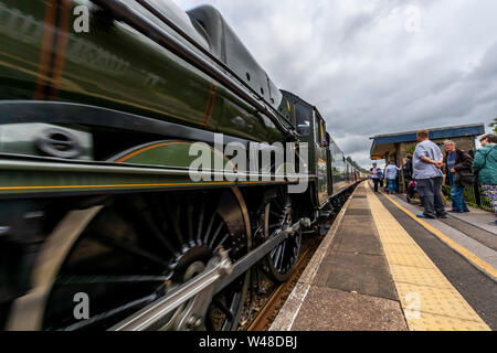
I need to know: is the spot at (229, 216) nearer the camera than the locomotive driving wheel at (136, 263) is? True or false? false
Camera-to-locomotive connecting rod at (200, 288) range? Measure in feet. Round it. 5
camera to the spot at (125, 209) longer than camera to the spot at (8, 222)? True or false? true
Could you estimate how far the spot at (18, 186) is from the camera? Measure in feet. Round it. 3
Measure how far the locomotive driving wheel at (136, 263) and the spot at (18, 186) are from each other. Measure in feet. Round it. 3
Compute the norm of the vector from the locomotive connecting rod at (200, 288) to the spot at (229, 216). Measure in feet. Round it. 2
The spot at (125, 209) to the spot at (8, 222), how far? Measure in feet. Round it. 2
